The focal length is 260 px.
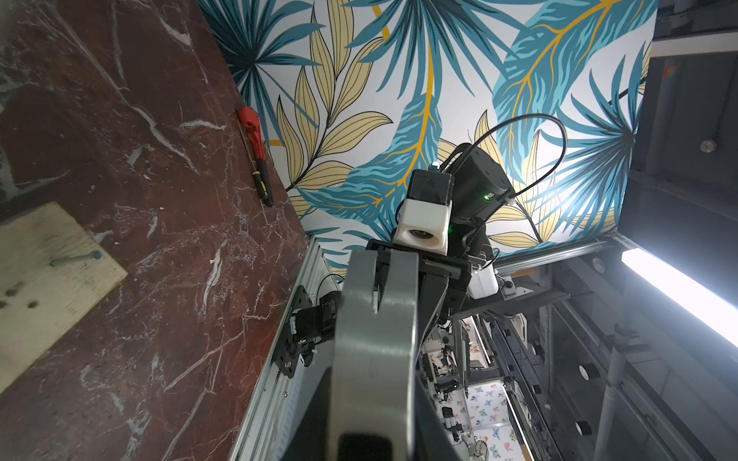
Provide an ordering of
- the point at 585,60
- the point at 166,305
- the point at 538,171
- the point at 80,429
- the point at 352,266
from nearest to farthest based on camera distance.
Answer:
the point at 352,266 → the point at 80,429 → the point at 166,305 → the point at 585,60 → the point at 538,171

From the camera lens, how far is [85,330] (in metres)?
0.242

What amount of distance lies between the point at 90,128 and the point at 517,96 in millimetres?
789

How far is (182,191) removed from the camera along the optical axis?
0.388m

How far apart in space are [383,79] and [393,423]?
69.0 centimetres

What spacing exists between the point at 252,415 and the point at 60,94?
45.2cm

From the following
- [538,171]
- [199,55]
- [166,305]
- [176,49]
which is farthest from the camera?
[538,171]

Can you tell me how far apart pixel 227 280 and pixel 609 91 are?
0.928 m

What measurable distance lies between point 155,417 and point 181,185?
0.279m

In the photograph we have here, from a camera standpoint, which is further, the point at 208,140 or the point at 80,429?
the point at 208,140

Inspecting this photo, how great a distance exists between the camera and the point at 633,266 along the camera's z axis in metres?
0.707

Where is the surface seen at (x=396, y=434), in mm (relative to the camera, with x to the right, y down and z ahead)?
(7, 46, 62)

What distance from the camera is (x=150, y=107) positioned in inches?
14.55

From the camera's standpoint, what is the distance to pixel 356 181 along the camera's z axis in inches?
29.80

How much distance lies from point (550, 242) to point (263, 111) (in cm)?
93.3

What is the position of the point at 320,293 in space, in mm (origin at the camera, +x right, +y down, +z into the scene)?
(-144, 181, 778)

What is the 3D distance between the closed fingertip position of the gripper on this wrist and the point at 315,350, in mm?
611

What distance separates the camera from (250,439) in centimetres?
39.5

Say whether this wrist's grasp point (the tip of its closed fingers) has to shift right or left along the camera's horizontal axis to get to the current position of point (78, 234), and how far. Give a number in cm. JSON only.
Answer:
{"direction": "left", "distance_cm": 24.9}

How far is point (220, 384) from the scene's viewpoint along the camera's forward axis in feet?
1.214

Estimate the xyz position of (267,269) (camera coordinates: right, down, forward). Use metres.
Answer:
(-0.213, 0.081, 0.549)

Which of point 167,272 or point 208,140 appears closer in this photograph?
point 167,272

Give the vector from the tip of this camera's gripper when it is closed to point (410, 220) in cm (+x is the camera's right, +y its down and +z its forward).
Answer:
(2.9, -5.6, 8.3)

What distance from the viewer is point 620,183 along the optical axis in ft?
2.406

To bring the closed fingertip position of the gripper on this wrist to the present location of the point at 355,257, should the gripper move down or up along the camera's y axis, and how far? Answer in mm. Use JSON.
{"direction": "up", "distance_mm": 42}

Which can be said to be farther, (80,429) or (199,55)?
(199,55)

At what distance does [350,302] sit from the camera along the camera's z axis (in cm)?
7.3
